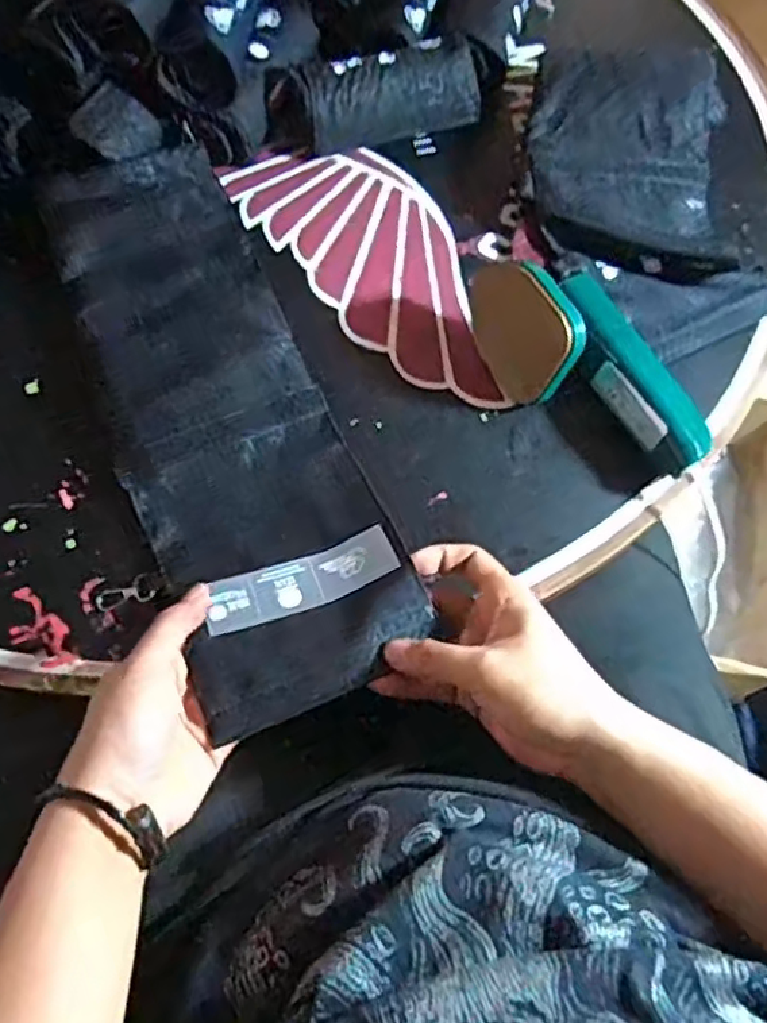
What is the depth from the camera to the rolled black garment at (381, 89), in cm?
65.9
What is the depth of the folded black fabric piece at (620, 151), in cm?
63.9
